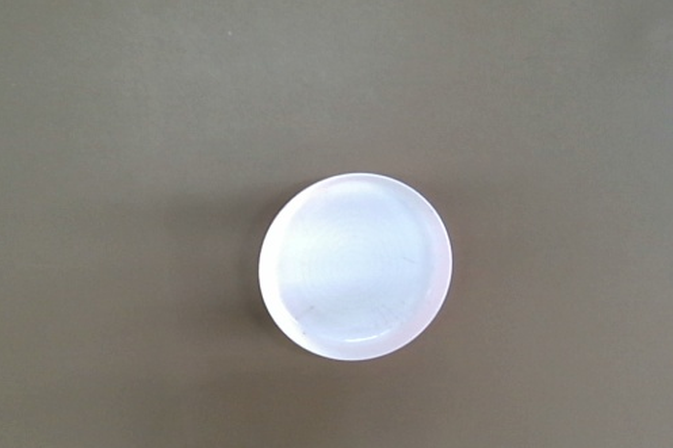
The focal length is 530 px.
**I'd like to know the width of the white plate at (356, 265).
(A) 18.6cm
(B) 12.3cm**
(A) 18.6cm

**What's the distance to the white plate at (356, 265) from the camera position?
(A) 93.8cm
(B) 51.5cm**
(B) 51.5cm

